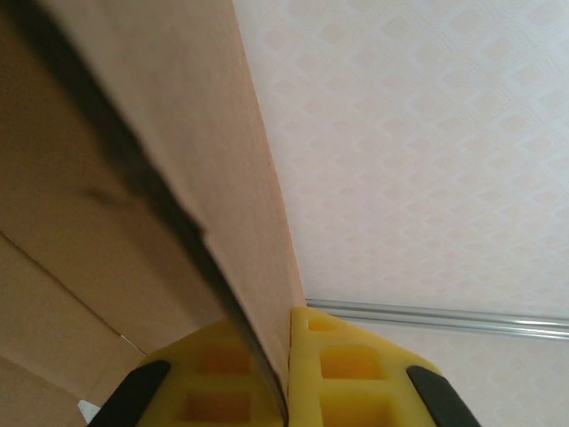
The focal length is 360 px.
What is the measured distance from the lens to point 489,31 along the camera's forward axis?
14.81 inches

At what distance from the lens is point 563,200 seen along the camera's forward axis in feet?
1.673

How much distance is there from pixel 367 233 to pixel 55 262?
572 millimetres

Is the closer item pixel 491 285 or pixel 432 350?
pixel 491 285

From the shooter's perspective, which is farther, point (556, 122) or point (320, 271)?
point (320, 271)

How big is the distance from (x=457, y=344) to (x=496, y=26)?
63.9cm

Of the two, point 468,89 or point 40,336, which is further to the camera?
point 468,89

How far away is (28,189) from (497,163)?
0.533 metres

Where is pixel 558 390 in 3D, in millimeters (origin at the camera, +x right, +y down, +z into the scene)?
(516, 334, 674)

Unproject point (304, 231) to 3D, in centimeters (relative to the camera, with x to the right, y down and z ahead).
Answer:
(4.0, 3.6, 70.3)

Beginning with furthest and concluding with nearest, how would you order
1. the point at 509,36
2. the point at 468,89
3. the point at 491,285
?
the point at 491,285, the point at 468,89, the point at 509,36

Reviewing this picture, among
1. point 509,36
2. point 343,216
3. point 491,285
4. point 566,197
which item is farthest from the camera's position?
point 491,285

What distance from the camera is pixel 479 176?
0.514m

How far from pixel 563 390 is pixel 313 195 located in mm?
599

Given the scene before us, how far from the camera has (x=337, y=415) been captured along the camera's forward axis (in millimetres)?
60

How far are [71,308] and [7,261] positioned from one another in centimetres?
3.6

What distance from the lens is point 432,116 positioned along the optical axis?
46.3 cm

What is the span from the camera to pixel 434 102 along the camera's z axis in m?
0.447

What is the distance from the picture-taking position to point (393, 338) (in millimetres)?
810

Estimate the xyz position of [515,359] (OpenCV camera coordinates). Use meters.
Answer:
(0.469, 0.296, 0.725)

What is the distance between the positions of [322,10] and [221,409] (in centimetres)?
42.9

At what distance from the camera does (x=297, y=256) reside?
77.2 centimetres

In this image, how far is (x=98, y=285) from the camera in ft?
0.525
